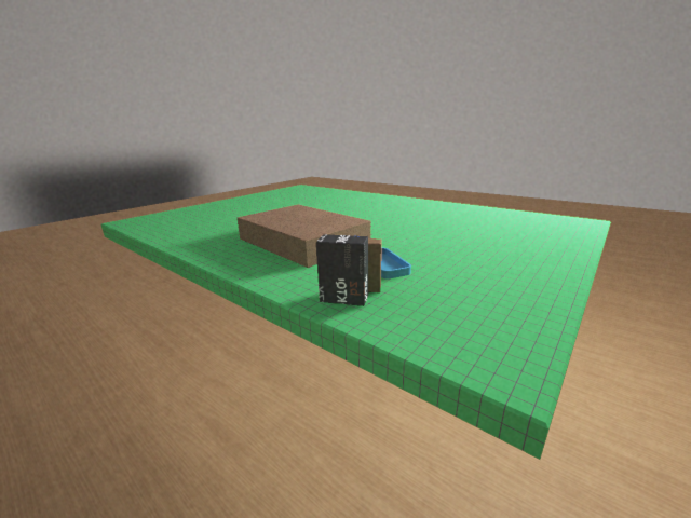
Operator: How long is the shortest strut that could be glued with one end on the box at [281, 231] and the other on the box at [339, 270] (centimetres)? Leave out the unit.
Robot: 7
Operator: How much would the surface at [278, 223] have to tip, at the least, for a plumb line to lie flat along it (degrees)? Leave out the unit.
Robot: 90
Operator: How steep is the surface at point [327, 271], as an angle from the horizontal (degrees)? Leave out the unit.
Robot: 90
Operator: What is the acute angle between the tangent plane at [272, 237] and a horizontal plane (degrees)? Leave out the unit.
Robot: 90
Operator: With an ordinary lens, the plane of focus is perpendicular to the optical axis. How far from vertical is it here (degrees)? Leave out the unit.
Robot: 22
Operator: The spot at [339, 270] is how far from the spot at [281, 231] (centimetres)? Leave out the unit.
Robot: 16
